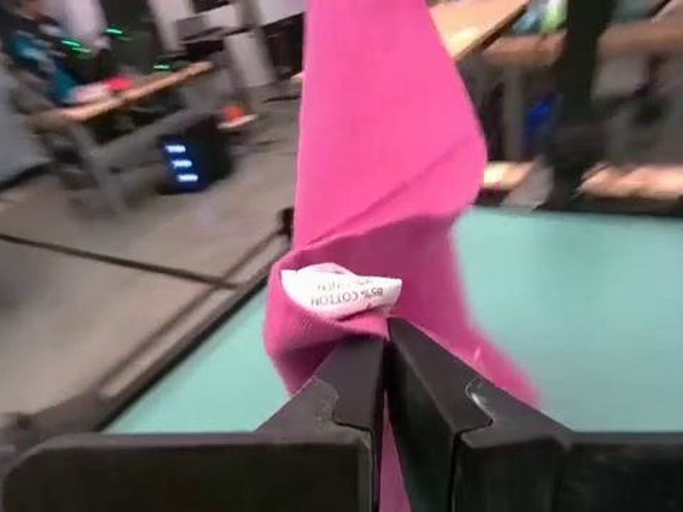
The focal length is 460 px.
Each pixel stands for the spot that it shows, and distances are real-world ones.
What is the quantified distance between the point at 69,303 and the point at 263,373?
92.01 inches

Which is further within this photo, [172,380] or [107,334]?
[107,334]

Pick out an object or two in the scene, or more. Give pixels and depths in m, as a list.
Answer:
- white tag (339, 290): 0.102 m

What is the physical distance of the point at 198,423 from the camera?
0.536 m

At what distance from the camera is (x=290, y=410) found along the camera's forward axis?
0.211 feet

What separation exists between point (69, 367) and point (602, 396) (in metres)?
2.130

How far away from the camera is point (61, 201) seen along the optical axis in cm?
372.1

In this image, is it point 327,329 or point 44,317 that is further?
point 44,317

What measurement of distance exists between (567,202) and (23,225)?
161.00 inches

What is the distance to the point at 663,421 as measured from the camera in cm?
41.1

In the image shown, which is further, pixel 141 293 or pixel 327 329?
pixel 141 293

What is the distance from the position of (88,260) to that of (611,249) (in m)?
3.021

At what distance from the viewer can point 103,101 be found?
8.737 feet

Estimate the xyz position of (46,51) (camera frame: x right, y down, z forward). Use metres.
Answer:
(-1.908, -1.320, 2.952)

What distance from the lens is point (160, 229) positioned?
314.4 centimetres

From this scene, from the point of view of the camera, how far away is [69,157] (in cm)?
291.3

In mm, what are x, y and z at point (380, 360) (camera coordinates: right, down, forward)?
(7, 19, 83)

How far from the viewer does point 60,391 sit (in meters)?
1.849
